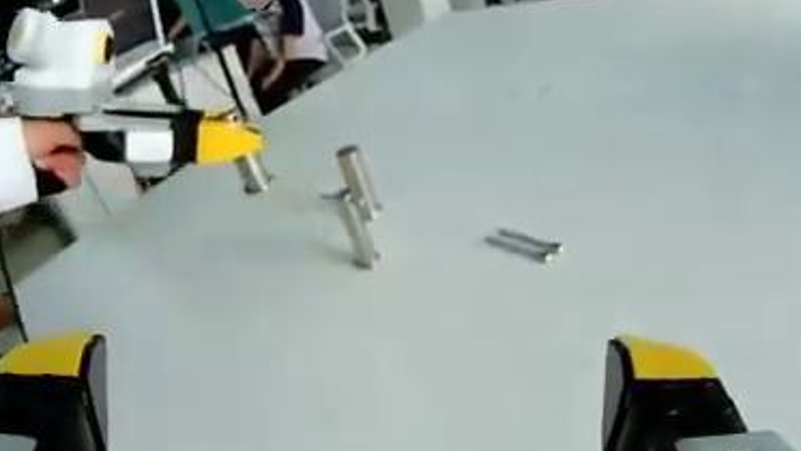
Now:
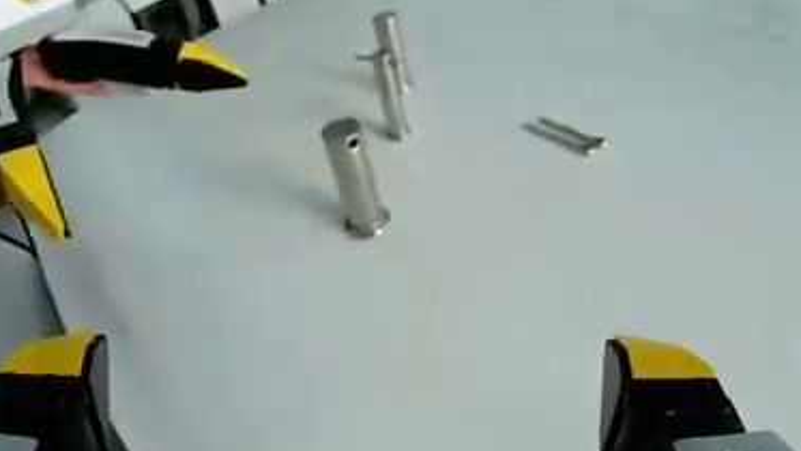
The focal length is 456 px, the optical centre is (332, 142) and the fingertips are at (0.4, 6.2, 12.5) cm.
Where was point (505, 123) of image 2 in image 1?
[468, 239]
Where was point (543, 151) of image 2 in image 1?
[505, 263]
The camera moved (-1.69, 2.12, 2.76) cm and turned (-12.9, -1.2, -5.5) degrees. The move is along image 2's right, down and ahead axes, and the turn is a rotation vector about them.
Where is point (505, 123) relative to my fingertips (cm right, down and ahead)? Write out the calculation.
Match in image 1: (468, 239)
Lens distortion: too large to triangulate
Depth by eye ≈ 29.8 cm
Right of the camera ≈ 11.9 cm
Down from the camera ≈ -1.3 cm
From the fingertips = (right, down, depth) - fingertips = (11.9, -1.3, 29.8) - (0.4, 6.2, 12.5) = (11.5, -7.5, 17.3) cm
Between the fingers? no
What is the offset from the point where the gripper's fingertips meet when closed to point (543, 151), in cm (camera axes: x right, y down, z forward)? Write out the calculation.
Match in image 1: (505, 263)
Lens distortion: too large to triangulate
Depth by eye ≈ 26.2 cm
Right of the camera ≈ 13.1 cm
Down from the camera ≈ 0.6 cm
From the fingertips = (right, down, depth) - fingertips = (13.1, 0.6, 26.2) - (0.4, 6.2, 12.5) = (12.7, -5.6, 13.7) cm
Between the fingers? no
